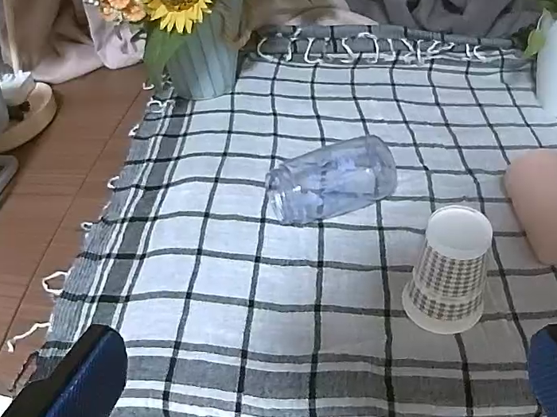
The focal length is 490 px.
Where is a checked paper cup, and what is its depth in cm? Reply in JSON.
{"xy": [449, 277], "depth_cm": 35.2}
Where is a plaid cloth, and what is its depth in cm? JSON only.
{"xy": [252, 318], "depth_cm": 39.8}
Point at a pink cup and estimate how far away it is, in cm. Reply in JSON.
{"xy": [547, 204], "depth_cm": 43.2}
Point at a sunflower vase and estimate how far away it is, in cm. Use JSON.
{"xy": [196, 8], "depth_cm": 51.1}
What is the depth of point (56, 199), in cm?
51.6
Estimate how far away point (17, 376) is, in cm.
34.0
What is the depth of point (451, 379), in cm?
35.0
